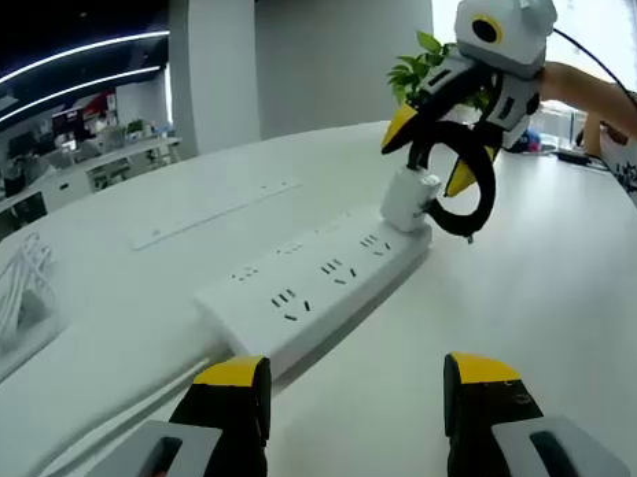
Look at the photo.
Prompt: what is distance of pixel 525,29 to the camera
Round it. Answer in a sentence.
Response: The depth of pixel 525,29 is 0.14 meters.

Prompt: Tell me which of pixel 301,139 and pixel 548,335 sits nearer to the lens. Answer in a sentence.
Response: In the comparison between pixel 301,139 and pixel 548,335, the closer to the camera is pixel 548,335.

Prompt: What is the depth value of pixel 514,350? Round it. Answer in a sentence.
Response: The estimated depth of pixel 514,350 from the camera is 0.15 meters.

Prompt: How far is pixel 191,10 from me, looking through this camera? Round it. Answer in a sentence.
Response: Along the camera's viewing axis, pixel 191,10 is 1.94 meters out.

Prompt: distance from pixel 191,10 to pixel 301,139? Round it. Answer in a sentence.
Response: The direct distance between pixel 191,10 and pixel 301,139 works out to 2.39 meters.

